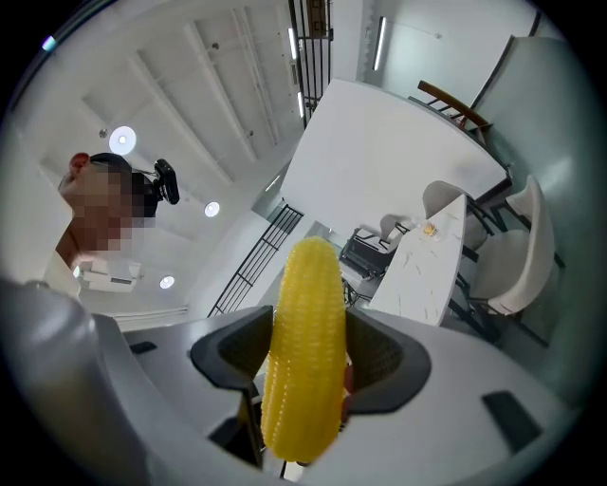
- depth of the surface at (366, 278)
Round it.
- 12 feet
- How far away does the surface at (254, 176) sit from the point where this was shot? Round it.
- 18 feet
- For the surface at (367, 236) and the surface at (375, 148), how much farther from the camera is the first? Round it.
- 5 feet
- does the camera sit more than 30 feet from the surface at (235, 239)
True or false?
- false
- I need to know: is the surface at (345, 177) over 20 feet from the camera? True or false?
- false
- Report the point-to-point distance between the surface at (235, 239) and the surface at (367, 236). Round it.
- 15 feet
